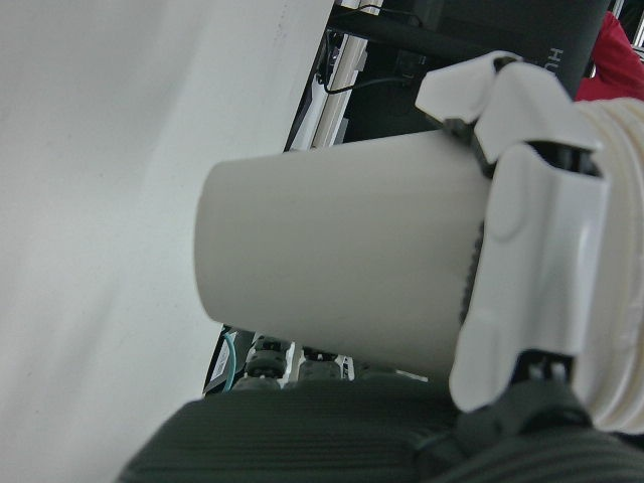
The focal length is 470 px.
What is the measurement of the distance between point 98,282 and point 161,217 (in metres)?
0.066

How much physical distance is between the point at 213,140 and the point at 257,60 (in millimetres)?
83

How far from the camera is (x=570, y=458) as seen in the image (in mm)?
62

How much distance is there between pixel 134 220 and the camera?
0.295 meters

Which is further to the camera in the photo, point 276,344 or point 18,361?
point 18,361

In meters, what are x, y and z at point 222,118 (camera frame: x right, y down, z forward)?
(-0.079, -0.099, 0.366)

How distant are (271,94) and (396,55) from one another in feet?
1.123

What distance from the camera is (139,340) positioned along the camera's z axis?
1.161 feet

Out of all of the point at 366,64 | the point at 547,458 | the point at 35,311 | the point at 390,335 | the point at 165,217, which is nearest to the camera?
the point at 547,458

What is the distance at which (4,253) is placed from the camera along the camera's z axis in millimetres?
206

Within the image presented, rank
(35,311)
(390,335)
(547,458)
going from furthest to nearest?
1. (35,311)
2. (390,335)
3. (547,458)

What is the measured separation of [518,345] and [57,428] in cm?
30.7

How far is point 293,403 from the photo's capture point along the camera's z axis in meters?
0.090

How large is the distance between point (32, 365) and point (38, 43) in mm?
162

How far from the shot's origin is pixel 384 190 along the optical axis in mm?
110

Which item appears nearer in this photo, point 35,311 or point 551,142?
point 551,142

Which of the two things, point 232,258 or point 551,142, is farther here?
point 232,258

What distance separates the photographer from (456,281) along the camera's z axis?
10.3cm

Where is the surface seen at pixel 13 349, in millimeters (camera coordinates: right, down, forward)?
(-154, 52, 230)

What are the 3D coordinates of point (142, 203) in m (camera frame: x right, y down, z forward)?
(-0.115, -0.026, 0.297)

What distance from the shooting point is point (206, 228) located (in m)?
0.132

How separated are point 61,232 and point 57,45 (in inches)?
3.54

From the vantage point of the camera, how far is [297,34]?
0.458 meters
